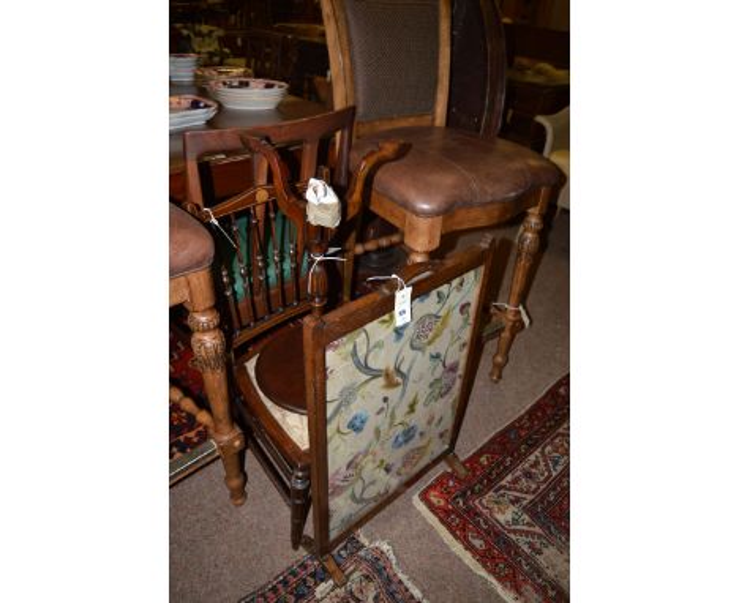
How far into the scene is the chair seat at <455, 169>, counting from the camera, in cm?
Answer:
140.5 cm
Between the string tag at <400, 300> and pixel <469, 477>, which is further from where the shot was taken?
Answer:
pixel <469, 477>
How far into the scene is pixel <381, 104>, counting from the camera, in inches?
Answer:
64.1 in
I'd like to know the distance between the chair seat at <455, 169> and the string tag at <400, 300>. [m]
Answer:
0.565 m
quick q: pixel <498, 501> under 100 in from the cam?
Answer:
yes
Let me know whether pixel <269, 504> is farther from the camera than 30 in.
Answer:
yes
